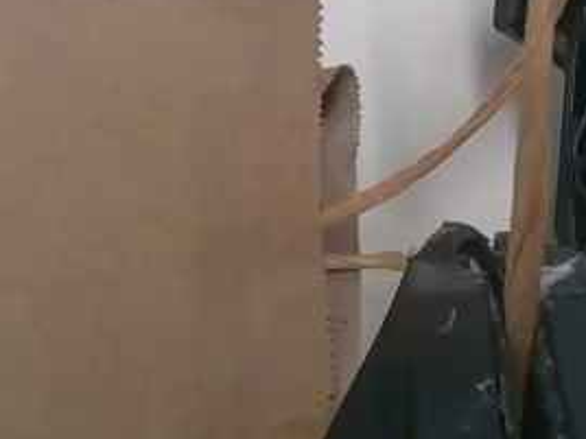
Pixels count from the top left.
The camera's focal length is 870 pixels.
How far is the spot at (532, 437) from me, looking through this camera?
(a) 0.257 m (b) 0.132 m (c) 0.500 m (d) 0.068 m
(d) 0.068 m
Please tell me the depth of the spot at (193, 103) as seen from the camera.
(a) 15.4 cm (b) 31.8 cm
(a) 15.4 cm
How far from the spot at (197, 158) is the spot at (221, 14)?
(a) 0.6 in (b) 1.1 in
(b) 1.1 in
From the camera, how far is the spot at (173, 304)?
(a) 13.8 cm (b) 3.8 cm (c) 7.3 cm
(a) 13.8 cm
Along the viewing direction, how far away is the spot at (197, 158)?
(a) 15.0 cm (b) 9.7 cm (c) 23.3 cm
(a) 15.0 cm
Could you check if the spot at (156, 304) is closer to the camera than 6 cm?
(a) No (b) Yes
(a) No
